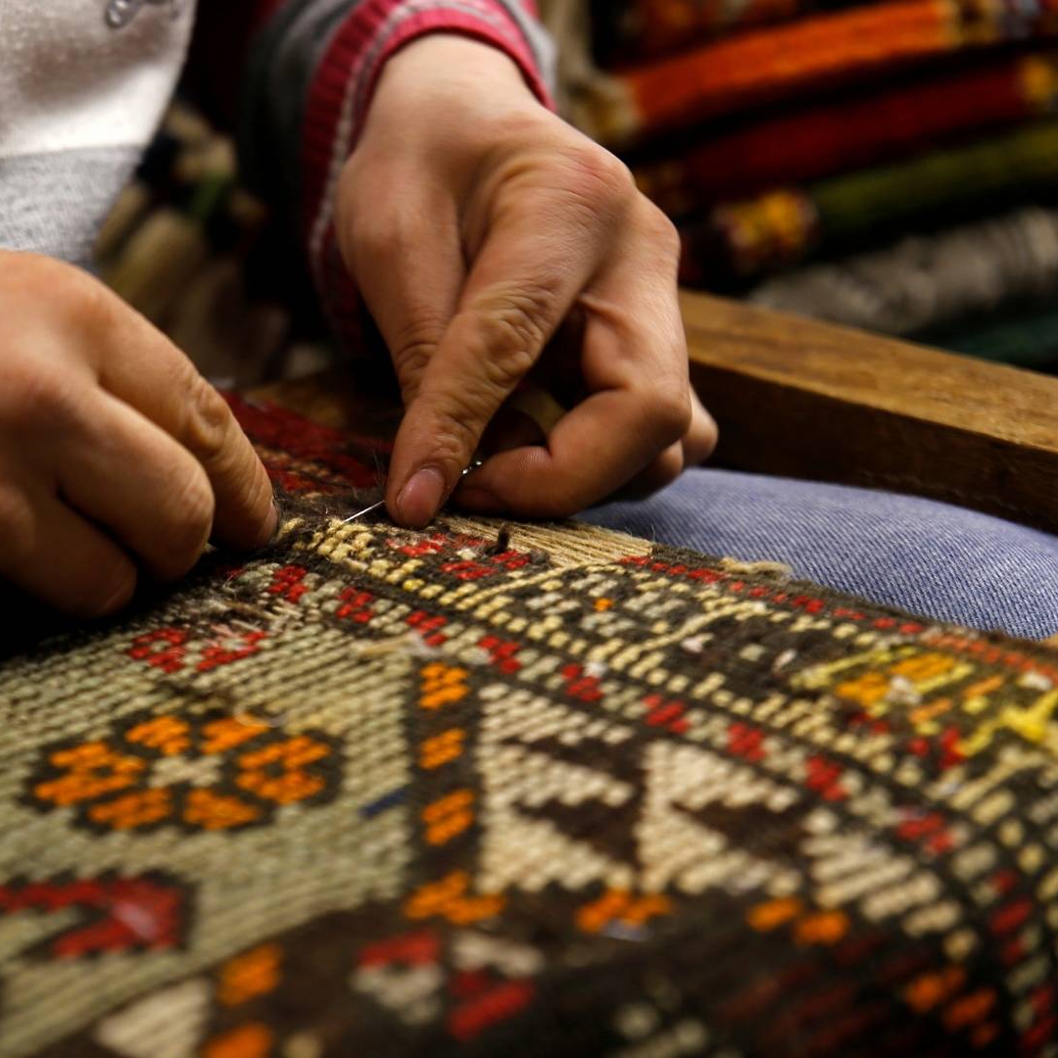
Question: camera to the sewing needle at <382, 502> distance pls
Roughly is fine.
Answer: 50 cm.

